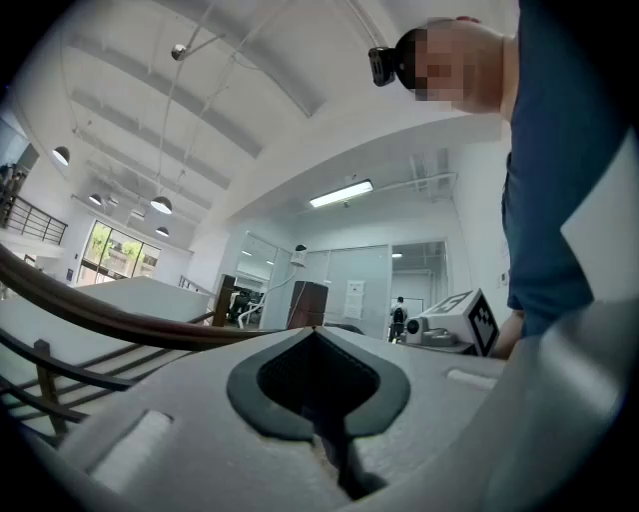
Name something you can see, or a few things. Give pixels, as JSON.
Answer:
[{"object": "handrail", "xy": [120, 317]}]

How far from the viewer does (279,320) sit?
3480 mm

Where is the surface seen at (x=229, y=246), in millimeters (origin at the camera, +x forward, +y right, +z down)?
(2695, -1751, -166)

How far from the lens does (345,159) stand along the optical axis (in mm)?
997

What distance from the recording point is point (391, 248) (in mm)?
2493

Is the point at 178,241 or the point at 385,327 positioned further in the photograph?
the point at 178,241

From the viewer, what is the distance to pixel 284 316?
11.201ft

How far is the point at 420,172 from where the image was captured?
6.994 ft

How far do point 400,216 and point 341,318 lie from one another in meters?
2.185

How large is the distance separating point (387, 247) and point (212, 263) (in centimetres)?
349.3

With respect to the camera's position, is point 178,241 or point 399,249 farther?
point 178,241

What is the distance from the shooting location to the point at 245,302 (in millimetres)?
4397

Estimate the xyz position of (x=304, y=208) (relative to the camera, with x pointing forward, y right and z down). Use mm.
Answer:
(3791, -383, -1204)

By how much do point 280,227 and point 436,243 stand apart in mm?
3380

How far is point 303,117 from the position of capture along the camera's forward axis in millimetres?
1680

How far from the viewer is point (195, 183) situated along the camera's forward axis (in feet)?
10.625

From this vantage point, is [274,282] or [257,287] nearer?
[274,282]

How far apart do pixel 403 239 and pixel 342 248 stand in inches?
47.04
